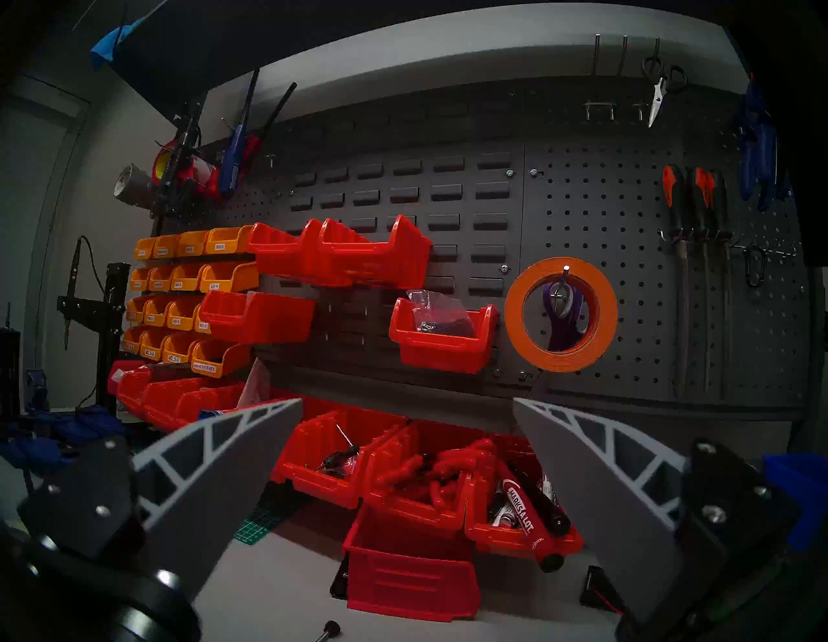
To tow the orange tape toward the nearer side edge of the picture, do you pull it right? yes
To spot the orange tape near the beginning of an edge-to-edge sweep of the photo, should the sweep begin at the right or left edge? right
If this photo were printed across a two-page spread, which page would the scissors be on, left or right? right
